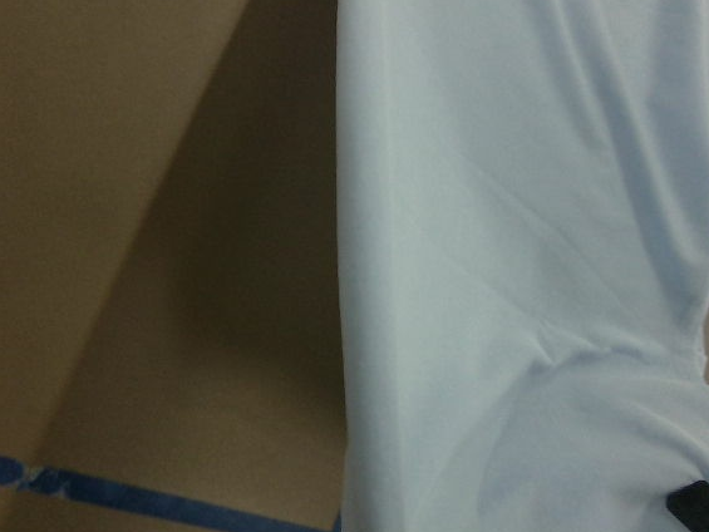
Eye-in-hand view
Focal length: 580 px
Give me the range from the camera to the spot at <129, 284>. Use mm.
218
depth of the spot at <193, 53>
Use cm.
22.9
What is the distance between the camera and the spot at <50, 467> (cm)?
20.6
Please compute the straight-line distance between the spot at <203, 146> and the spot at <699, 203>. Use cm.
29.4
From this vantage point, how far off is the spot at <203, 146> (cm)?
23.1
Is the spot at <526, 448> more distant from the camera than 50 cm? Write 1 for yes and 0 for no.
0
